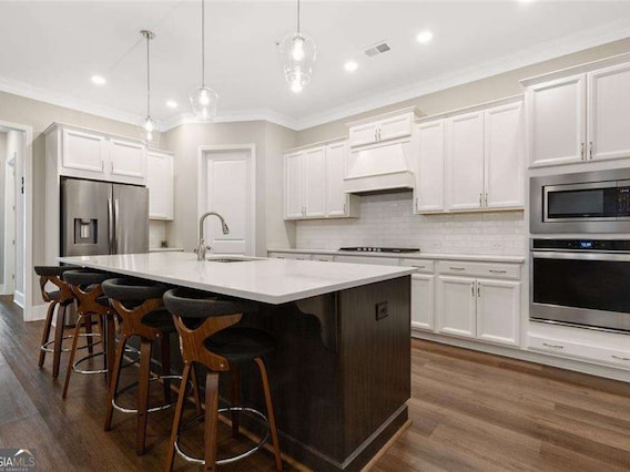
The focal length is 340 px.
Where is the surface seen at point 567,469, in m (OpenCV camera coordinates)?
(1.20, 1.11, 1.58)

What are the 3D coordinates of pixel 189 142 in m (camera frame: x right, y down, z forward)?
(-1.96, -1.46, 5.27)

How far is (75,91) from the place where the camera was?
4442 mm

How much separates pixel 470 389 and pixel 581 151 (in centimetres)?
208

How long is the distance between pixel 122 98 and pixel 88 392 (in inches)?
153

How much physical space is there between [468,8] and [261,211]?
3485 millimetres

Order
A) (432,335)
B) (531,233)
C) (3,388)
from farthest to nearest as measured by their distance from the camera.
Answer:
(432,335) → (531,233) → (3,388)

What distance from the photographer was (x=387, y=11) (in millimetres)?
2830

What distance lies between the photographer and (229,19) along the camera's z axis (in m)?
2.98

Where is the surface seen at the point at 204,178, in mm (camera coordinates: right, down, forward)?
(-1693, -878, 5202)

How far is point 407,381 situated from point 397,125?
9.65 feet

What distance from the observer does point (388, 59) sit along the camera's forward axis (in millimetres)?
3583

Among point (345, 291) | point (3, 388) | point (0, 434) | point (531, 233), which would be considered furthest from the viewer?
point (531, 233)

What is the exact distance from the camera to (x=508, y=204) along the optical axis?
128 inches

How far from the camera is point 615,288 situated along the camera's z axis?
252 centimetres

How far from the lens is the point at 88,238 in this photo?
4249 millimetres

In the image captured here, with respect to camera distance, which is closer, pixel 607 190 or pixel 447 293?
pixel 607 190

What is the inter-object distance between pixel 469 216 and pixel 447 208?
1.04 feet

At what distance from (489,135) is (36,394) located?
4.33 m

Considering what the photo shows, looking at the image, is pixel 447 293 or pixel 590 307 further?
pixel 447 293

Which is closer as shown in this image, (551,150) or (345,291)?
(345,291)

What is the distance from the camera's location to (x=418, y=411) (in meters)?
2.12

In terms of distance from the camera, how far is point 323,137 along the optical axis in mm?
5206
